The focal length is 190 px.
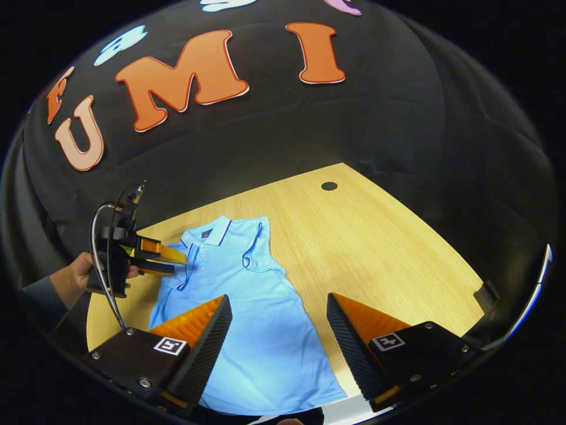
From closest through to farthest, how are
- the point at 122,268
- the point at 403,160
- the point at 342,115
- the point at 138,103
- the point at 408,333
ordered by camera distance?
1. the point at 408,333
2. the point at 122,268
3. the point at 138,103
4. the point at 342,115
5. the point at 403,160

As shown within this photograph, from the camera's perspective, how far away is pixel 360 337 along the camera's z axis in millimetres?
74

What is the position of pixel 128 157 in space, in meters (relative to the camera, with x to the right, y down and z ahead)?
(-0.472, -0.199, 0.414)

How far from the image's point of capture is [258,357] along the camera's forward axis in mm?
220

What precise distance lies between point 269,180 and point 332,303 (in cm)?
56.0

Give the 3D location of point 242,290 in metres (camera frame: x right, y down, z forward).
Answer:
(-0.079, 0.172, 0.337)

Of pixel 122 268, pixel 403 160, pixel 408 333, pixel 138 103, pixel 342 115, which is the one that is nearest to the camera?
pixel 408 333

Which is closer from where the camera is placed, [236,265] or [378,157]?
[236,265]

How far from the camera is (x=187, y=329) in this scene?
82mm

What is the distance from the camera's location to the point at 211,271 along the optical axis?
38.2 cm

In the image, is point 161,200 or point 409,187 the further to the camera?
point 409,187

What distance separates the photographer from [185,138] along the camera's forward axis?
1.478 ft

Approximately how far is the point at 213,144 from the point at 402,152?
680 mm

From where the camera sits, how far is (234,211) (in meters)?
0.562

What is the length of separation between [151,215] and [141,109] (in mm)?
435

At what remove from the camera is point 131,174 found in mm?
457

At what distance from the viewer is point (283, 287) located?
12.95 inches

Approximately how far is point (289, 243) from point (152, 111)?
54.1 cm

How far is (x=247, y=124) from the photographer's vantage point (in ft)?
1.576

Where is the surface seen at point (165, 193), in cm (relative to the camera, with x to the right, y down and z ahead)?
(-39.5, -7.4, 55.0)

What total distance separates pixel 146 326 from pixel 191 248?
0.842 feet

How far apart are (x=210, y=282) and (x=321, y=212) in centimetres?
33.1

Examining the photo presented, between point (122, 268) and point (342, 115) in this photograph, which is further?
point (342, 115)
